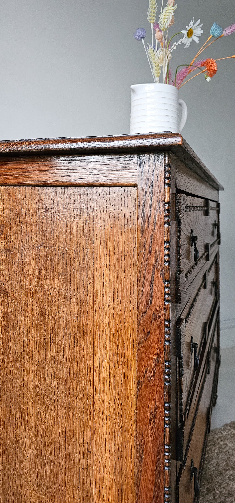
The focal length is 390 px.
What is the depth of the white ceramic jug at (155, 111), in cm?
85.4
